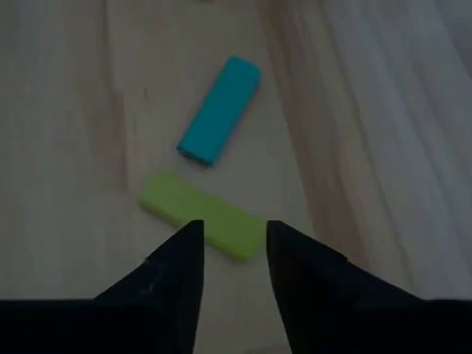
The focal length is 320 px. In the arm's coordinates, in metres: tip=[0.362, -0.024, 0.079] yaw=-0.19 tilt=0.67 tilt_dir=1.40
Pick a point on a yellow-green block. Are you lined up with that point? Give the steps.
Yellow-green block: pixel (228, 225)
Going straight down, the gripper lands at: (224, 252)
Error right in the picture ≈ 0.002 m
Error up in the picture ≈ 0.015 m
Picture right, in the arm's axes = (cos(yaw), sin(yaw)) = (cos(-0.19), sin(-0.19)) = (0.982, -0.189)
Picture up, in the arm's axes = (-sin(yaw), cos(yaw)) = (0.189, 0.982)
Move = error right × picture right + error up × picture up = 0.002 × (0.982, -0.189) + 0.015 × (0.189, 0.982) = (0.005, 0.014) m
Target = tip + move = (0.362, -0.024) + (0.005, 0.014) = (0.367, -0.010) m
Length of the move = √(0.005² + 0.014²) = 0.015 m
Lined up (within 0.02 m)? 0.015 < 0.02, so yes
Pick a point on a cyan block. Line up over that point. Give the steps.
Cyan block: pixel (220, 124)
Going straight down, the gripper lands at: (224, 252)
Error right in the picture ≈ -0.001 m
Error up in the picture ≈ 0.079 m
Picture right, in the arm's axes = (cos(yaw), sin(yaw)) = (cos(-0.19), sin(-0.19)) = (0.982, -0.189)
Picture up, in the arm's axes = (-sin(yaw), cos(yaw)) = (0.189, 0.982)
Move = error right × picture right + error up × picture up = -0.001 × (0.982, -0.189) + 0.079 × (0.189, 0.982) = (0.014, 0.078) m
Target = tip + move = (0.362, -0.024) + (0.014, 0.078) = (0.376, 0.054) m
Length of the move = √(0.014² + 0.078²) = 0.079 m
Already lined up (within 0.02 m)? 0.079 ≥ 0.02, so no
